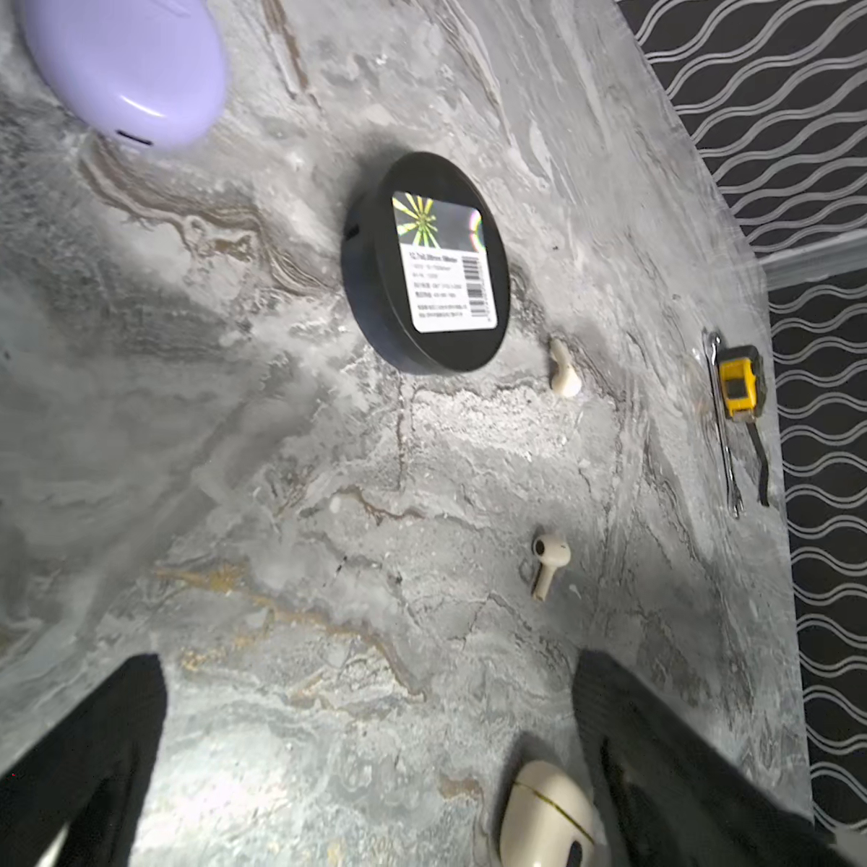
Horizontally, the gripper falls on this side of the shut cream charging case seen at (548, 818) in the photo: left
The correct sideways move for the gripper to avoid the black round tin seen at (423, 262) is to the left.
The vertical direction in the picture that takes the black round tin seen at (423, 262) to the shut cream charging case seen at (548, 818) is down.
